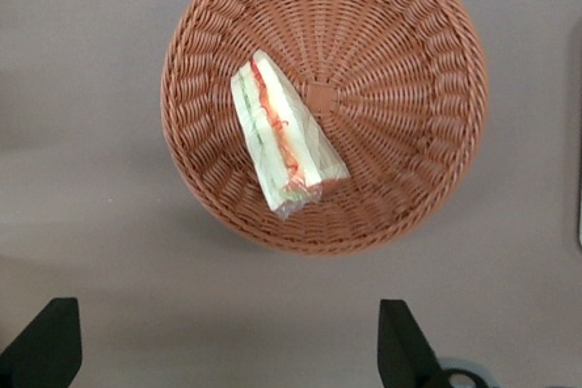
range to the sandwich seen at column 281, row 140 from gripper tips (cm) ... 26
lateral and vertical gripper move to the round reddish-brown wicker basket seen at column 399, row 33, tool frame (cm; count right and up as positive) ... 14, 10
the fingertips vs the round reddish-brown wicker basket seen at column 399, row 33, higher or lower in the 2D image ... lower
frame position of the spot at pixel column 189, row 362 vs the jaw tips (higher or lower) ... lower
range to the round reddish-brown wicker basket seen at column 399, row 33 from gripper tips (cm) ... 38
